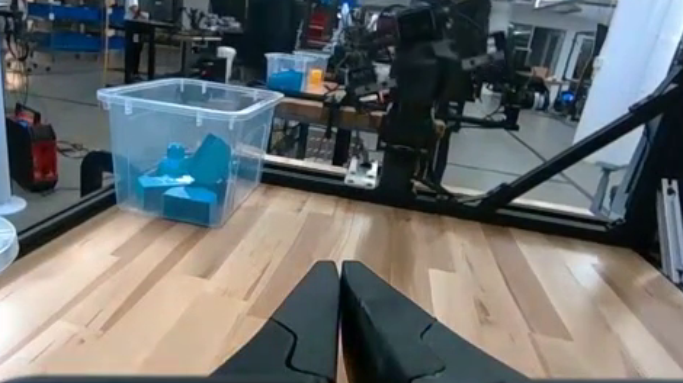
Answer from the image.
proximity winner the surface at [356, 308] vs the surface at [23, 153] ... surface at [356, 308]
measured depth of the surface at [292, 63] (cm) ... 205.7
distance from camera to the surface at [199, 105] (cm) ... 76.0
camera range to the surface at [109, 193] (cm) ... 59.1
point-to-point distance the surface at [109, 193]–the surface at [50, 231] (cm) ... 12.0
